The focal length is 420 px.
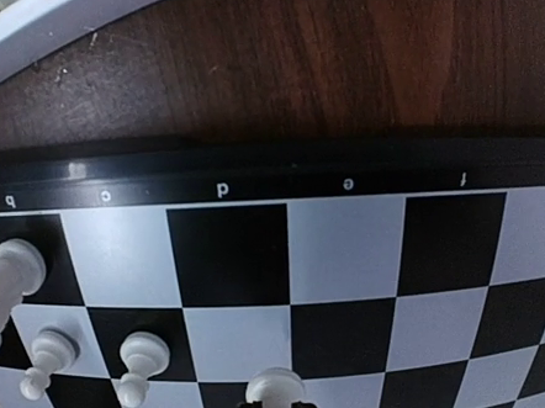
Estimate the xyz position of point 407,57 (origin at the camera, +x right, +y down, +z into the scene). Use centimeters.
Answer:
(3.8, -4.1, 10.9)

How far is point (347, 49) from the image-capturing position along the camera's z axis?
0.353 ft

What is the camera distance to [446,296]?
0.391ft

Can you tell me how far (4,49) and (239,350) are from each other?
0.10 m

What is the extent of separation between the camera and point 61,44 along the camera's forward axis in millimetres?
101

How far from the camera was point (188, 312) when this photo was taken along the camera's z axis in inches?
4.67

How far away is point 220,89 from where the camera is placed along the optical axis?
0.364 feet

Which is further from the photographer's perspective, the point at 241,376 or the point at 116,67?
the point at 241,376

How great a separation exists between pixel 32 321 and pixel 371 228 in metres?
0.11

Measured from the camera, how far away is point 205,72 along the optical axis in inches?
4.30

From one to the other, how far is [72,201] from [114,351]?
0.05 m

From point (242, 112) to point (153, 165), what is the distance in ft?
0.10

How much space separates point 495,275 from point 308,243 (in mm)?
61

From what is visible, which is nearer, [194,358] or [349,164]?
[349,164]

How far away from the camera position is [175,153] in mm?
103

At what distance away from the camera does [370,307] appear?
0.12 metres

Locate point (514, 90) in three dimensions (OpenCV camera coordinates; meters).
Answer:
(0.075, -0.035, 0.112)

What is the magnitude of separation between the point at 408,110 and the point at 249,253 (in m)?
0.06

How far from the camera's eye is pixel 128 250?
11.1cm

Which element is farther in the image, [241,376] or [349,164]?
[241,376]

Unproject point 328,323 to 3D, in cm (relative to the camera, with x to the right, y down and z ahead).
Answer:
(1.7, 3.6, 12.1)
